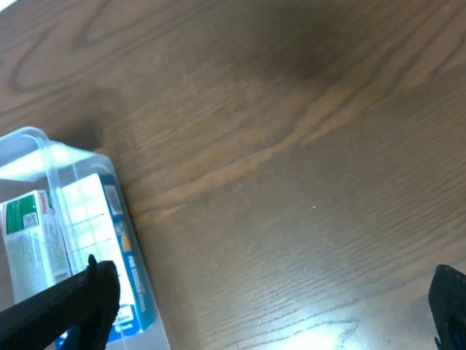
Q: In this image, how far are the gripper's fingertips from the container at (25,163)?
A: 34.8 centimeters.
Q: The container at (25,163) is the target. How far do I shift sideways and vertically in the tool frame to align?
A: 25.9 centimeters left / 5.4 centimeters down.
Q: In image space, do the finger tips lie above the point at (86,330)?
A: Yes.
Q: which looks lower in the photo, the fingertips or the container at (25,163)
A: The fingertips.
